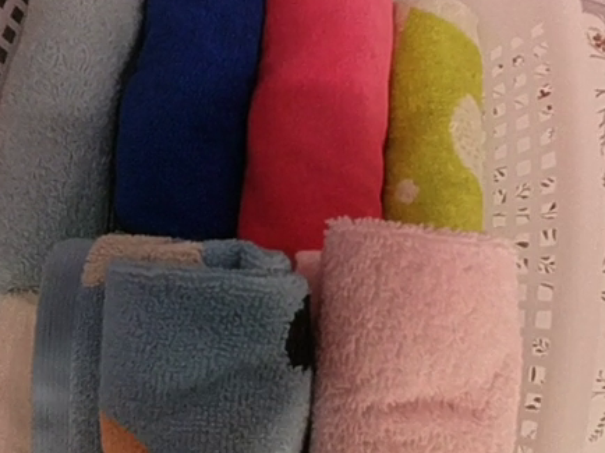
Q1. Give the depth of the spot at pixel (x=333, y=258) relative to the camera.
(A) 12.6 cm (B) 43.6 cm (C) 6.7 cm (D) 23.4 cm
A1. (A)

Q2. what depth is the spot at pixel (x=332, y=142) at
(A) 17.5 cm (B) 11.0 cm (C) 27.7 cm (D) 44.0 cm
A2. (A)

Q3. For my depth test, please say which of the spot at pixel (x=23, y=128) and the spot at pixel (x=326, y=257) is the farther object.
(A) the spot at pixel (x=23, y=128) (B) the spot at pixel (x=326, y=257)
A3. (A)

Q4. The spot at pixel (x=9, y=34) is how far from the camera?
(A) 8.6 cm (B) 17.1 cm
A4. (B)

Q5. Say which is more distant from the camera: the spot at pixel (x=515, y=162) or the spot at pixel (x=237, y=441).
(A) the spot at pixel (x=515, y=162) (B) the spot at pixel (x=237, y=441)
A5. (A)

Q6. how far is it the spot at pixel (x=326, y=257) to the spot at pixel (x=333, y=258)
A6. 0.4 cm

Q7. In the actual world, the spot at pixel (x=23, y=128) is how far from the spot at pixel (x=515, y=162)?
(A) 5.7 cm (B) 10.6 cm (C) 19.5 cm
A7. (C)

